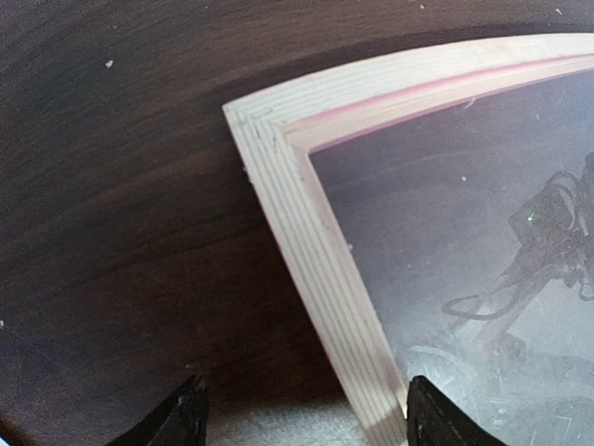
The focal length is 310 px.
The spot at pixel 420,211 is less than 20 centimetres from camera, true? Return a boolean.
True
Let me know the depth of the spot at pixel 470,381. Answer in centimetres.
Roughly 10.9 centimetres from the viewpoint.
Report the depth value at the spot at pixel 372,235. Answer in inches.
4.2 inches.
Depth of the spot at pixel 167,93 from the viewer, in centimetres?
The camera is 10.2 centimetres from the spot at pixel 167,93.
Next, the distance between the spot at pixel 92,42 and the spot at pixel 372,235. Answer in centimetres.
roughly 14.6 centimetres
